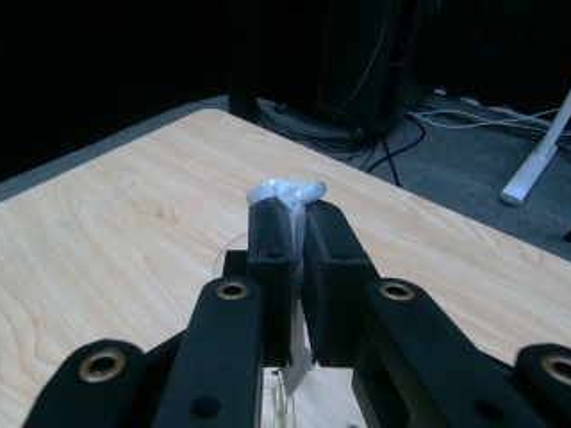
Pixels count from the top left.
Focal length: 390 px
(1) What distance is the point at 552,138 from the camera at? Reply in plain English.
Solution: The camera is separated from the point at 552,138 by 1528 mm.
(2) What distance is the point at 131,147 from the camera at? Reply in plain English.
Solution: The camera is separated from the point at 131,147 by 476 mm.
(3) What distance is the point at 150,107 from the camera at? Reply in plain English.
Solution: The camera is separated from the point at 150,107 by 1387 mm.
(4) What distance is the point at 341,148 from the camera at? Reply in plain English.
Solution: The camera is separated from the point at 341,148 by 1633 mm.
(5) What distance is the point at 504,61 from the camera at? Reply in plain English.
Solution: The camera is separated from the point at 504,61 by 1792 mm.
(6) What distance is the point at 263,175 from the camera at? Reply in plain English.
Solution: The camera is separated from the point at 263,175 by 442 mm.
